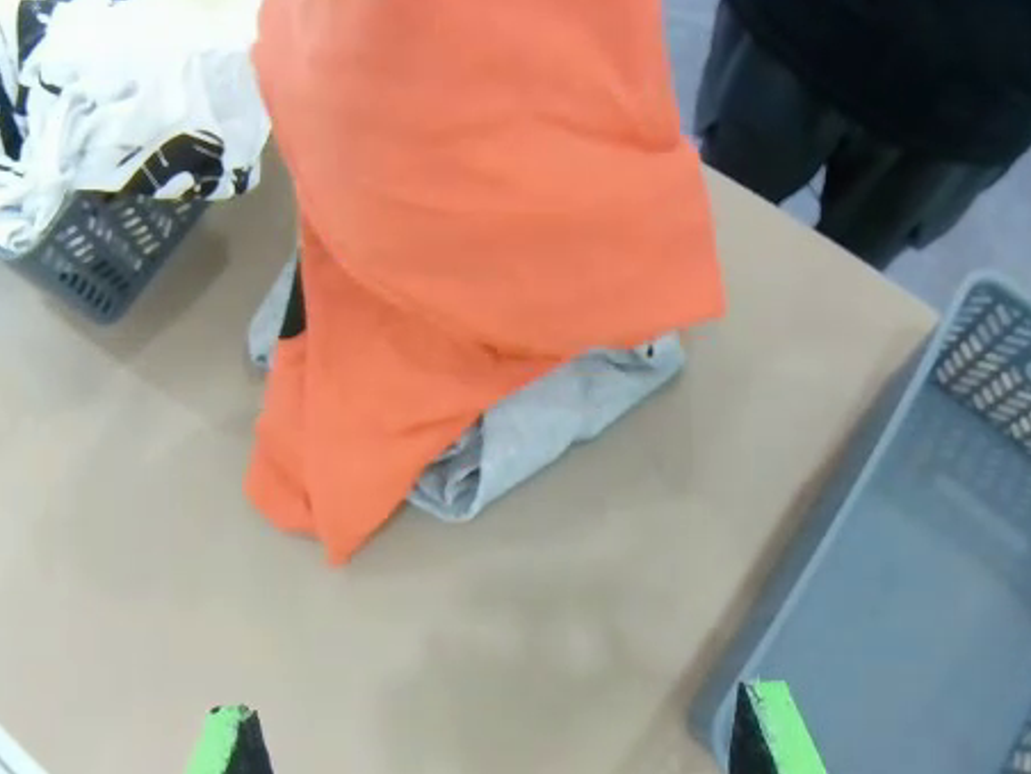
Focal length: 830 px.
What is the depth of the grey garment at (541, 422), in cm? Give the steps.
Real size ≈ 18.3 cm
Edge pixels: (415, 505), (675, 336)
Size in pixels = √((675 − 415)² + (505 − 336)²) = 310 px
Distance = focal length × real size ÷ size in pixels = 830 × 18.3 ÷ 310 = 49.0 cm
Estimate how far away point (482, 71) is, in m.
0.224
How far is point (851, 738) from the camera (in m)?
0.466
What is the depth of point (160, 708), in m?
0.470
